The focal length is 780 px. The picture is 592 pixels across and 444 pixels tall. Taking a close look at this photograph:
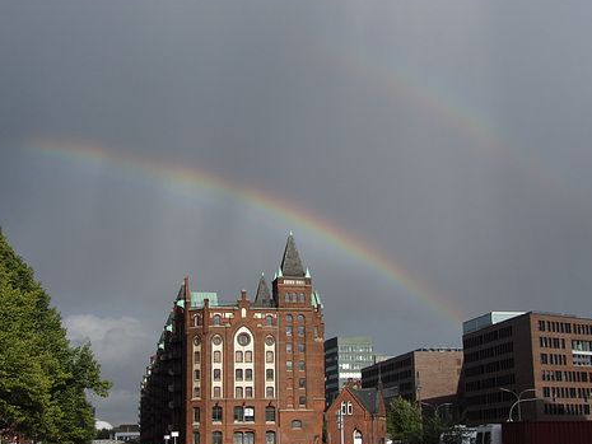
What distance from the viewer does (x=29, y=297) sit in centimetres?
5555

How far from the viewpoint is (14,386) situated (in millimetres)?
44315

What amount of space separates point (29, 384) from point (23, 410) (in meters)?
4.58

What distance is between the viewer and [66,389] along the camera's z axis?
223ft

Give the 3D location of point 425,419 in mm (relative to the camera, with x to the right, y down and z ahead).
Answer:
(8239, 12521, 49021)

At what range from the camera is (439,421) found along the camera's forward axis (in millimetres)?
49058

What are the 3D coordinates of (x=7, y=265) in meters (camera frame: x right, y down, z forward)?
(-23.71, 3.55, 63.37)

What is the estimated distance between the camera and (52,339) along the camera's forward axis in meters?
66.7

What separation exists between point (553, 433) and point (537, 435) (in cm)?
81

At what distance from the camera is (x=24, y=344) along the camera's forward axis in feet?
155

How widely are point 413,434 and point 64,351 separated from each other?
3288cm

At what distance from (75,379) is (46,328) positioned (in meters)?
5.18

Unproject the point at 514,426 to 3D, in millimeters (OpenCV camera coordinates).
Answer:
(12369, 11580, 43701)

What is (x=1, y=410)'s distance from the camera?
45.8 metres

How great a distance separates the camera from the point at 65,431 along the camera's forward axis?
72547 mm

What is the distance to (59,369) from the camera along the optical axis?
62107 millimetres

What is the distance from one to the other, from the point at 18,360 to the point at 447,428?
1023 inches
